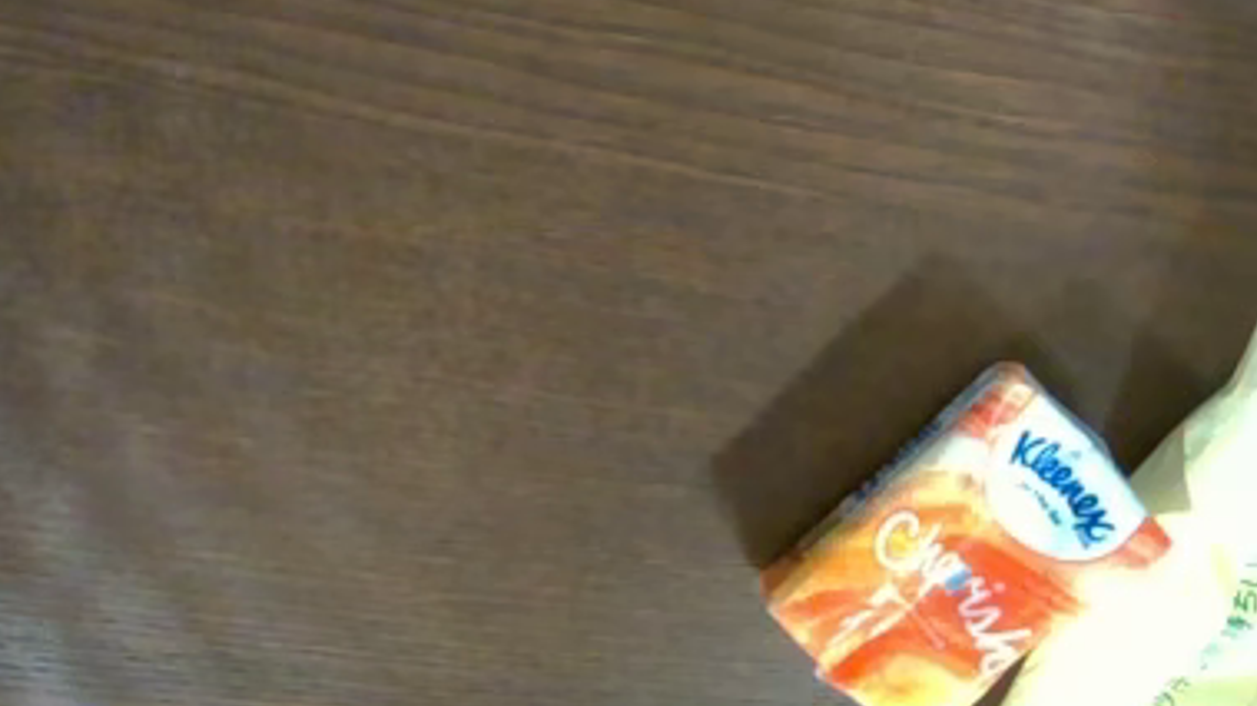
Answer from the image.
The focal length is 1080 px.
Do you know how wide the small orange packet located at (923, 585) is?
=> 5.0 cm
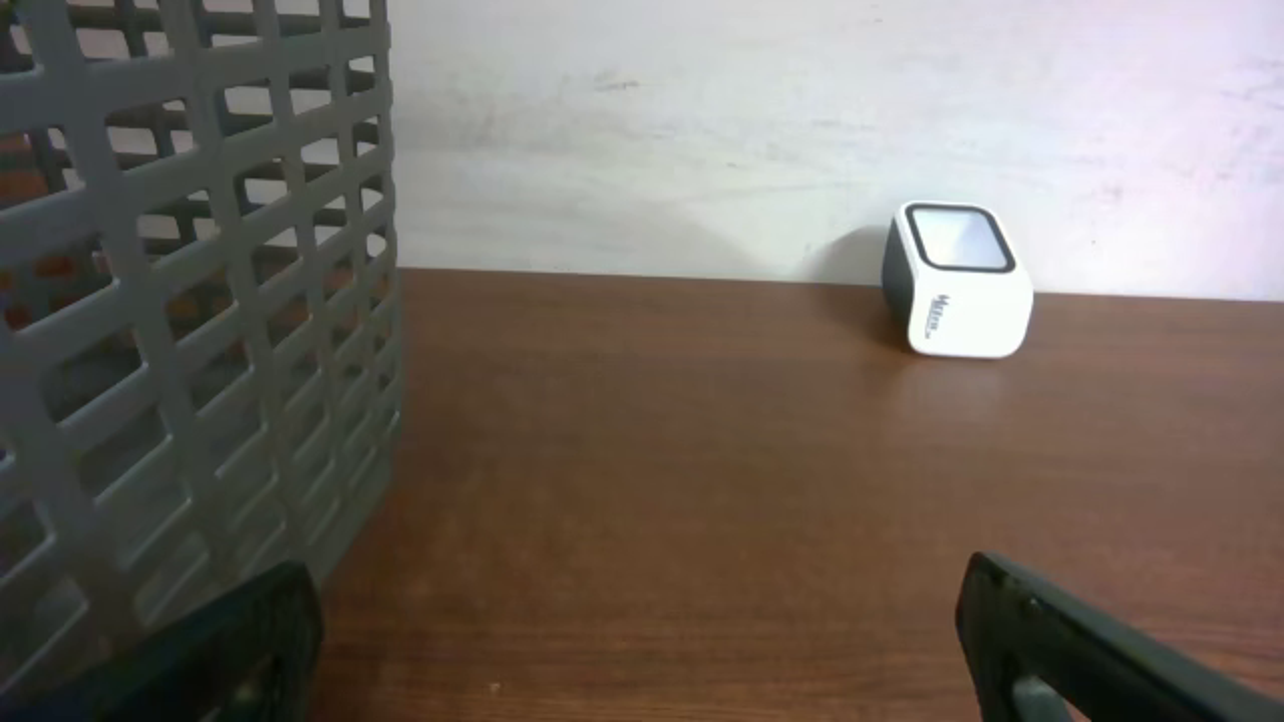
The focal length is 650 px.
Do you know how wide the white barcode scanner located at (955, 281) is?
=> 11.2 cm
